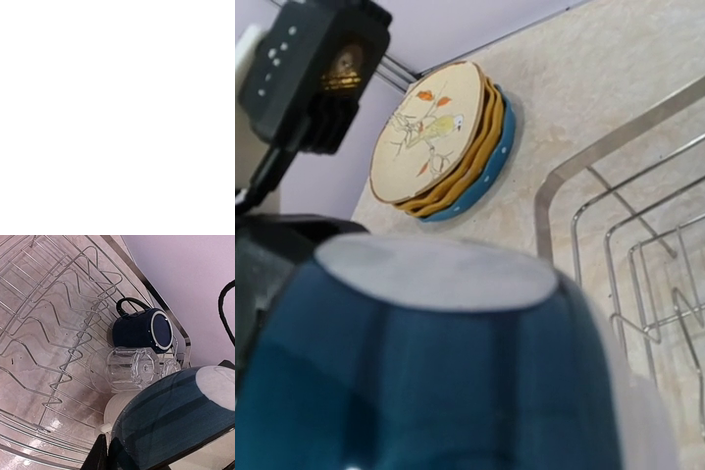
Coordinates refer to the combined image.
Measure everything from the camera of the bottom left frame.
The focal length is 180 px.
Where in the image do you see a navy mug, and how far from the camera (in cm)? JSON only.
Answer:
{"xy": [141, 330], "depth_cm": 28.9}

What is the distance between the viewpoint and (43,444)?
24.1 cm

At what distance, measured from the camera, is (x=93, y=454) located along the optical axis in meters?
0.071

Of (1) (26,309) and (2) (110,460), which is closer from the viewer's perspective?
(2) (110,460)

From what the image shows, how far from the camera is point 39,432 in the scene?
0.241m

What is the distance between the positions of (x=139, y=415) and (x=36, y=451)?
241 mm

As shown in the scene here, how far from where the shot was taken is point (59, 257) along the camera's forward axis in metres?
0.295

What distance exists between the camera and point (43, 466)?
0.761 ft

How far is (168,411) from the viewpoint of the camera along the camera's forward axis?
0.072 meters

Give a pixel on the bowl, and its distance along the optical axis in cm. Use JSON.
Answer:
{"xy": [186, 417], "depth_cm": 6.4}

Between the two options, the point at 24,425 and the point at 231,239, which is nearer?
the point at 24,425

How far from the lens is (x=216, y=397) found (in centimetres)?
6.7

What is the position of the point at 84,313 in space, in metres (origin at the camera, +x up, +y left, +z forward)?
(0.073, 0.063, 0.327)

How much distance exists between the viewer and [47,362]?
10.55 inches

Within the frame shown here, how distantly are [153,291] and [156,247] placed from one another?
0.242 m

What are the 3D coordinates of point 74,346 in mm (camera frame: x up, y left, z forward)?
(11, 75, 306)

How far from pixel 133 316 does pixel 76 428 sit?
0.738 ft

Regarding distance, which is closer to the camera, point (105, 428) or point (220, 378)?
point (220, 378)

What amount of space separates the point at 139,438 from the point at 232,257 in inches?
19.58
